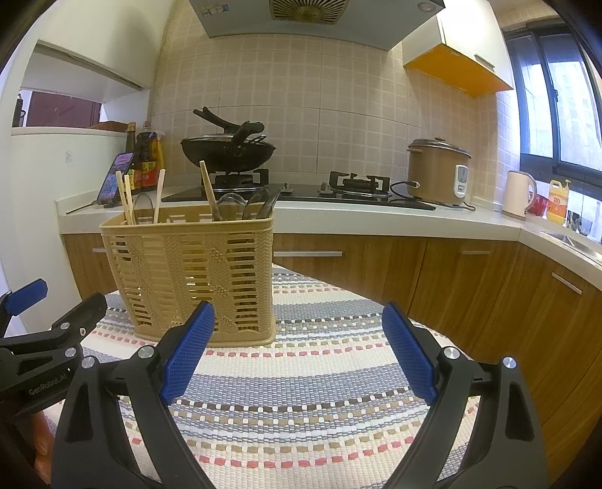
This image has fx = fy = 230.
[request] Distance of the spot at x=430, y=131 from the lens, in inches?
[reply] 38.2
[request] Distance of the spot at x=312, y=263 from the lens, in inches?
[reply] 19.5
[request] Distance of the spot at x=356, y=377 from the lens, in inches?
[reply] 8.0
[request] Distance of the spot at x=149, y=213 from the lens, in inches?
[reply] 9.3
[request] Distance of the spot at x=343, y=426 from the lens, in inches?
[reply] 5.9
[request] Distance of the spot at x=354, y=263 from the lens, in inches?
[reply] 20.1
[request] From this vantage point, how far off is the spot at x=259, y=375, in inches?
[reply] 8.0
